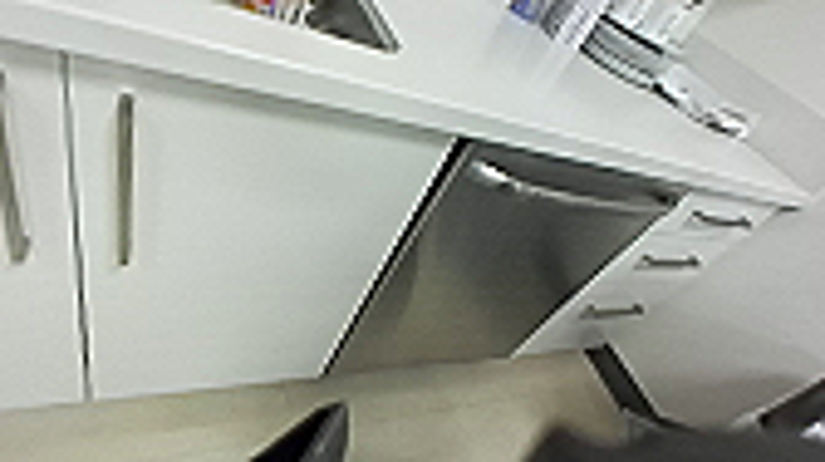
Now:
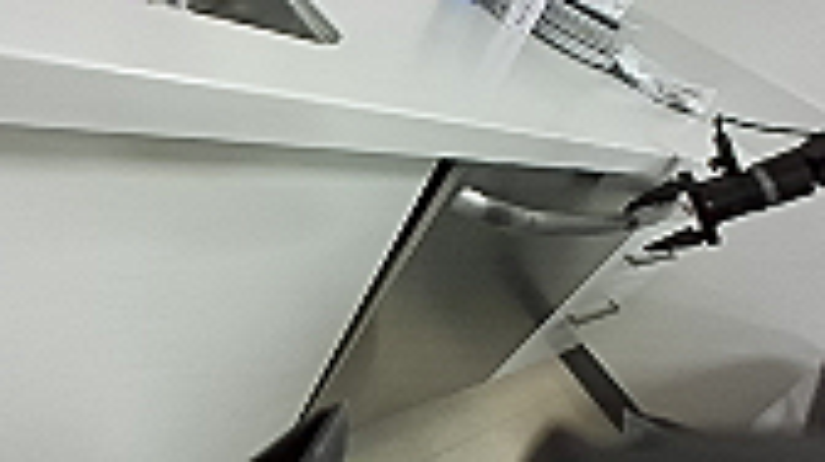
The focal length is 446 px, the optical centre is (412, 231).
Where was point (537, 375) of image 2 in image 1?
[562, 364]
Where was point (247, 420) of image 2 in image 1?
[307, 323]
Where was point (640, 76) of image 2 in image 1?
[680, 96]
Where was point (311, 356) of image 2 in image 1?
[358, 280]
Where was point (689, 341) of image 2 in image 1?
[709, 351]
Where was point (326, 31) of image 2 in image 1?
[392, 45]
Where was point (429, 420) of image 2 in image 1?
[453, 379]
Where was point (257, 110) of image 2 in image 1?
[339, 89]
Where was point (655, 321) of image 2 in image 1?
[679, 329]
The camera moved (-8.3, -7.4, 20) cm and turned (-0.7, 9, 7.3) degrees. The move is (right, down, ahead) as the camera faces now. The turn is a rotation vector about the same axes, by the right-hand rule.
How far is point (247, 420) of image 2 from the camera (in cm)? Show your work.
Match in image 1: (307, 323)
Lens distortion: small
With the camera's turn undone = (307, 323) rotated by (0.7, -9, -7.3) degrees = (243, 339)
Shift in y = 339 - 420 = -81 px
Pixels from centre = 339 - 231 = 108 px
Depth = (focal length * move down - pixels from centre * move ahead) / shift = (446 * (-7.4) - 108 * 20) / (-81) = (-3300.4 - 2160) / (-81) = -5460.4 / (-81) = 67.4 cm
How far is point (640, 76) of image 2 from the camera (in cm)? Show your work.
Match in image 1: (680, 96)
Lens distortion: small
With the camera's turn undone = (680, 96) rotated by (0.7, -9, -7.3) degrees = (576, 74)
Shift in x = 576 - 640 = -64 px
Pixels from centre = 576 - 412 = 164 px
Depth = (focal length * move right - pixels from centre * move ahead) / shift = (446 * (-8.3) - 164 * 20) / (-64) = (-3701.8 - 3280) / (-64) = -6981.8 / (-64) = 109.1 cm
